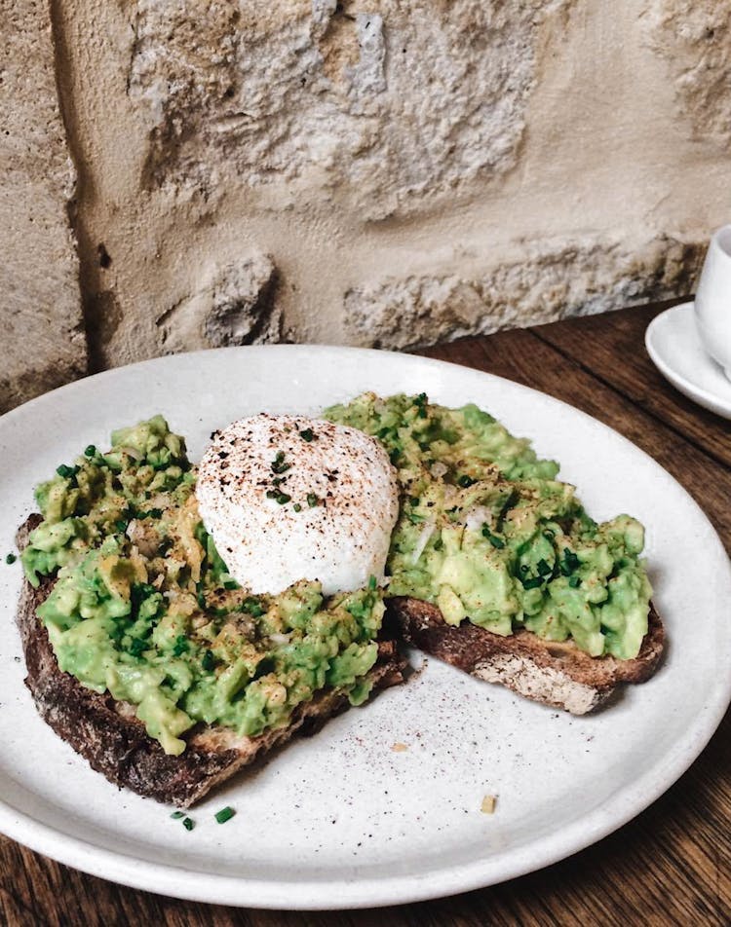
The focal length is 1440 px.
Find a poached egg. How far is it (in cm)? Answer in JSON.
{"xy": [297, 502], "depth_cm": 46.4}
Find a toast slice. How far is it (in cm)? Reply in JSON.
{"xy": [128, 732], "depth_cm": 41.4}
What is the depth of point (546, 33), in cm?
58.5
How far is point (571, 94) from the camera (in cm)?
60.9
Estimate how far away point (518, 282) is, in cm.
64.9
